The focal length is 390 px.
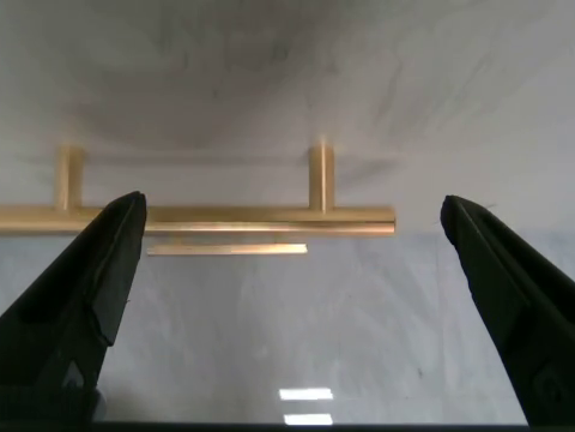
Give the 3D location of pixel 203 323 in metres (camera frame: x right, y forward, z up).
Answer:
(-0.120, 0.549, -0.152)

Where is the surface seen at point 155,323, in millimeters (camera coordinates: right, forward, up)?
(-188, 546, -153)

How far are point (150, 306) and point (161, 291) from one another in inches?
1.05

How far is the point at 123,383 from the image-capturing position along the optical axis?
0.53 m

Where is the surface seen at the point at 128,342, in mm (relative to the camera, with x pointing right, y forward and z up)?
(-225, 542, -179)

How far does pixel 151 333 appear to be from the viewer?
54.5 cm

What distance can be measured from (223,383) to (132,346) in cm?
13.9

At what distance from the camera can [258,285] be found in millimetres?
560

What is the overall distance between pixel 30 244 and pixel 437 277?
58.9cm

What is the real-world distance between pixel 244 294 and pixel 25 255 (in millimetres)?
321

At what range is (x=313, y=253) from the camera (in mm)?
569

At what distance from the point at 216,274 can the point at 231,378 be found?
14.6 cm

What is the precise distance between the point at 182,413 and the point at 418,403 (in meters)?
0.33

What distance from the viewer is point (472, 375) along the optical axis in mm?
557

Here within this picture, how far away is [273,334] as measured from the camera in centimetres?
55.3

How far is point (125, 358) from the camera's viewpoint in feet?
1.77

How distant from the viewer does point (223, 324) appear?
55.1cm

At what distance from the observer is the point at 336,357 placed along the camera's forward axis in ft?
1.81
